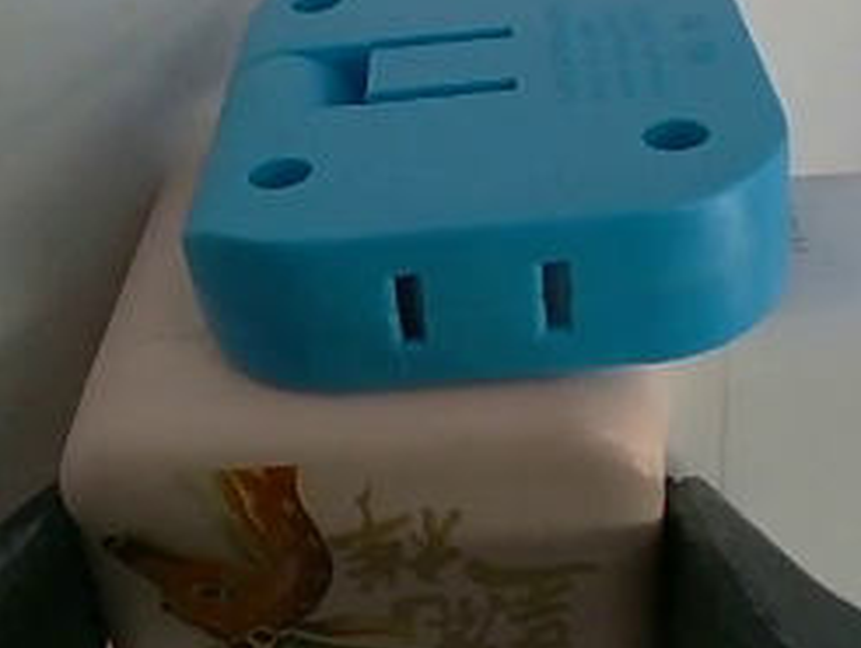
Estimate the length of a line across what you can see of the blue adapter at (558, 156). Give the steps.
Physical size ≈ 5.3 cm
Edges: (199, 194), (784, 133)
Size in the image = √((784 − 199)² + (194 − 133)²) = 588 px
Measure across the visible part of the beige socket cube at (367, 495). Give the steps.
Physical size ≈ 5.6 cm
Edges: (64, 488), (662, 502)
Size in the image = √((662 − 64)² + (502 − 488)²) = 598 px
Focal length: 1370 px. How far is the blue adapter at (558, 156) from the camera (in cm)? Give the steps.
Distance from the camera = focal length × physical size / size in the image = 1370 × 5.3 / 588 = 12.3 cm
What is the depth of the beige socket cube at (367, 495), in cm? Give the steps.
Distance from the camera = focal length × physical size / size in the image = 1370 × 5.6 / 598 = 12.8 cm
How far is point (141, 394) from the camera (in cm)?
12.8
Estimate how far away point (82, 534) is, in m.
0.130
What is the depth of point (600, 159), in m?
0.122
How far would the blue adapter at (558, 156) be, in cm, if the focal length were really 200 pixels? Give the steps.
Distance from the camera = focal length × physical size / size in the image = 200 × 5.3 / 588 = 1.8 cm
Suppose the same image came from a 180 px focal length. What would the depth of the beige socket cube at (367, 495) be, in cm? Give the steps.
Distance from the camera = focal length × physical size / size in the image = 180 × 5.6 / 598 = 1.7 cm
